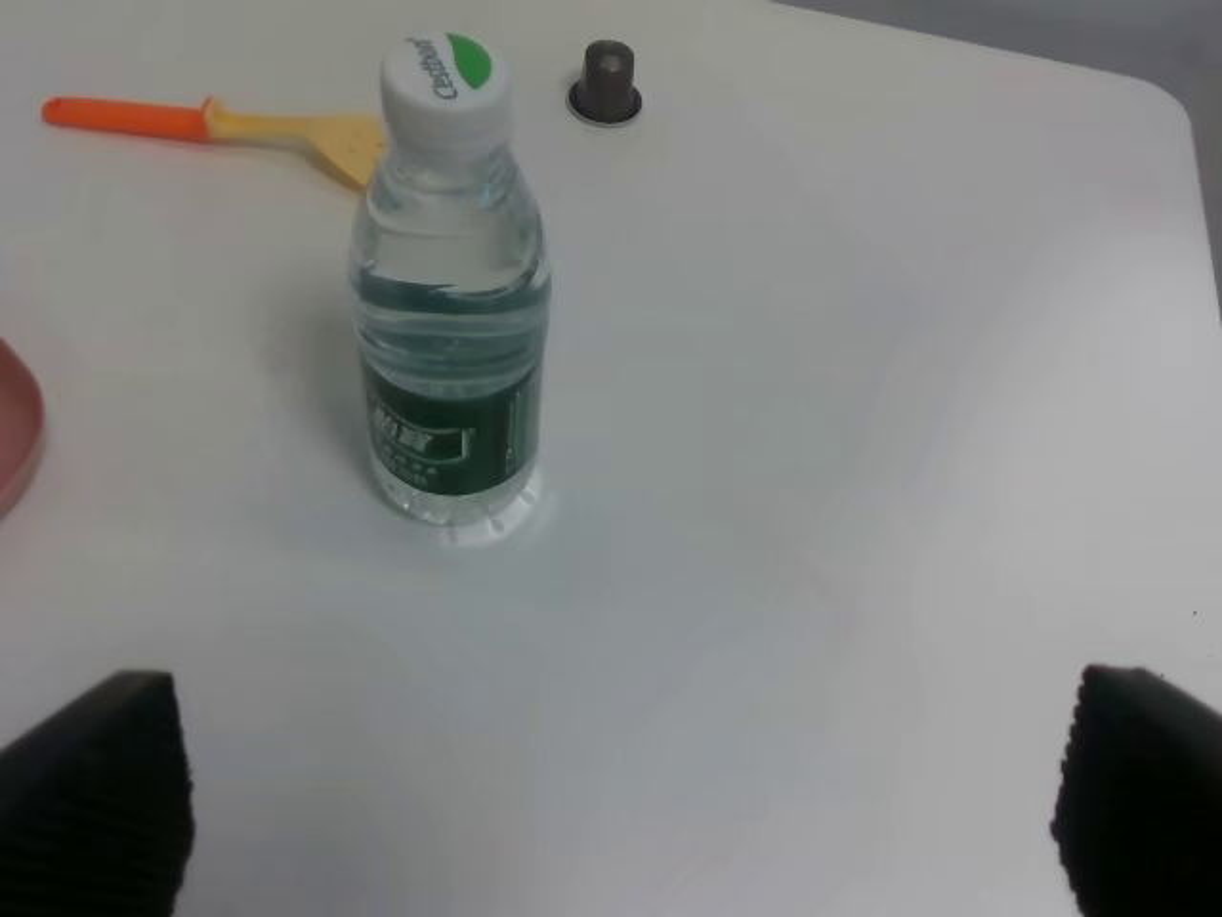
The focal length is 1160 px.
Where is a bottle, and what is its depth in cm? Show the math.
Pixel: (447, 258)
Edge pixels: (352, 281), (548, 281)
Span in pixels = 548 - 352 = 196 px
True span ≈ 5.6 cm
Depth = focal length × true span / span in pixels = 1160 × 5.6 / 196 = 33.1 cm
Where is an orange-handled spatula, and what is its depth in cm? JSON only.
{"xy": [350, 142], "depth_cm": 50.9}
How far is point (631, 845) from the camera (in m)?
0.36
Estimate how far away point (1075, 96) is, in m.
0.61
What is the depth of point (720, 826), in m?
0.37
